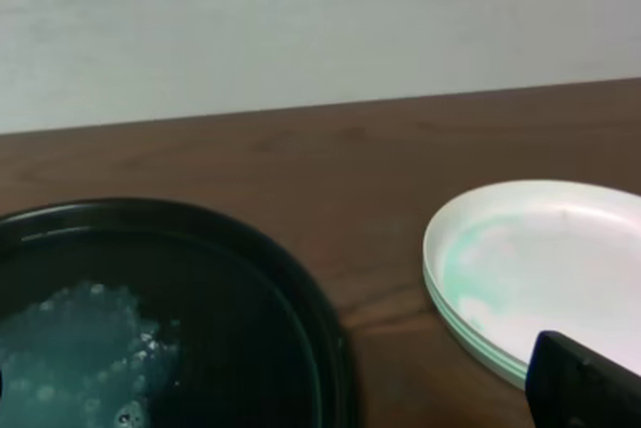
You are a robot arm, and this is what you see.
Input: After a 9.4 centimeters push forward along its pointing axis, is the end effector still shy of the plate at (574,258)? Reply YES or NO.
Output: YES.
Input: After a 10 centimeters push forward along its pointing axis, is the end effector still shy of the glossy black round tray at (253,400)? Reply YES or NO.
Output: YES.
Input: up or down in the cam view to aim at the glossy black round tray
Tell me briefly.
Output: Down, toward the glossy black round tray.
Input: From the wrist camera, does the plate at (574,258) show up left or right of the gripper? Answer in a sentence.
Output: That's right.
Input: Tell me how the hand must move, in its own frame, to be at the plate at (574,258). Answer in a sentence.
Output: It's 20.5 centimeters to the right, 11.6 centimeters down and 22.2 centimeters forward.
